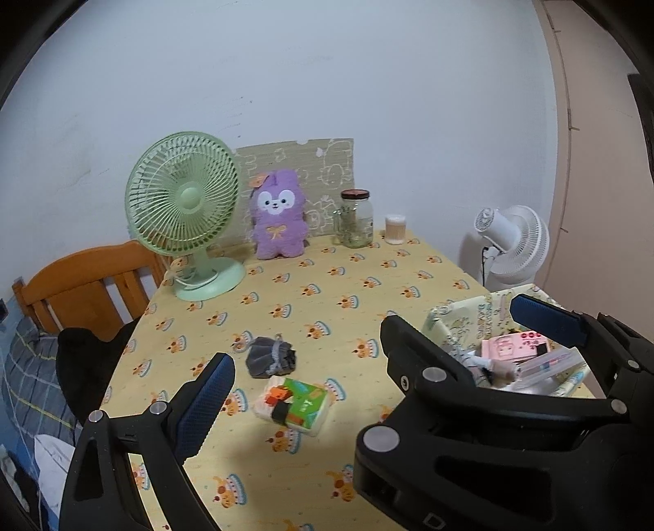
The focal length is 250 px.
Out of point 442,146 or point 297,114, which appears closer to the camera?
point 297,114

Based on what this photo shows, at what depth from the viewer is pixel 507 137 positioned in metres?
0.668

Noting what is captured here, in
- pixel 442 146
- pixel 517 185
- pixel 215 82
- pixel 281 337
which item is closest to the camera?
pixel 281 337

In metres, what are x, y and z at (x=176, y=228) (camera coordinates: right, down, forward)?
(-0.249, -0.093, 0.348)

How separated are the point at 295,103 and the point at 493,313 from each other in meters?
0.635

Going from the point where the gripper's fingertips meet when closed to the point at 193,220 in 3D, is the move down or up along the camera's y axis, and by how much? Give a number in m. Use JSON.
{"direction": "up", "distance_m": 0.141}

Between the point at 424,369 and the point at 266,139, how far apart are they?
65.5 cm

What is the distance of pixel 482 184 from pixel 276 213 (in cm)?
73.9

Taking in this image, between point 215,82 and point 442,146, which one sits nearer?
point 215,82

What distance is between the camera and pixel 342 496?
0.558ft

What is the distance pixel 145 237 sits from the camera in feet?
1.071

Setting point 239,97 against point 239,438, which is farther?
point 239,97

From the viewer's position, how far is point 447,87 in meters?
0.550

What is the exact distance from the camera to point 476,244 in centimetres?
87.3

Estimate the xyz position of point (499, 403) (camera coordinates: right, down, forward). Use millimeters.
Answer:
(44, 31, 50)

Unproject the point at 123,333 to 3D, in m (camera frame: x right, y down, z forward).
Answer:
(-0.728, 0.168, 0.655)

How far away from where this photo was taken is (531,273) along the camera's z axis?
613mm

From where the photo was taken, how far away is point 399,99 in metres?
0.559

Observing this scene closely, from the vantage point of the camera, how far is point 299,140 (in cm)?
57.5

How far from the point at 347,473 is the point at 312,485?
36mm

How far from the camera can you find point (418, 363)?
0.261 ft

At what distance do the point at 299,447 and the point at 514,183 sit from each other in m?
1.131

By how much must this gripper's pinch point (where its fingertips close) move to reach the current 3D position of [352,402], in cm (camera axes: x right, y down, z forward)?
(2.7, 9.9, 13.6)

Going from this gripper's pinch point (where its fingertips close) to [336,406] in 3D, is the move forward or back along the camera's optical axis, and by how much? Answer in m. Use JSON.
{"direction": "forward", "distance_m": 0.132}

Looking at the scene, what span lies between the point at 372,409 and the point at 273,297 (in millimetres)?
281

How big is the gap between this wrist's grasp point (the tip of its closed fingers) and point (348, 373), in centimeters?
19.0

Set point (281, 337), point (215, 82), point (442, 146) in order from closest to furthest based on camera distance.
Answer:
1. point (281, 337)
2. point (215, 82)
3. point (442, 146)
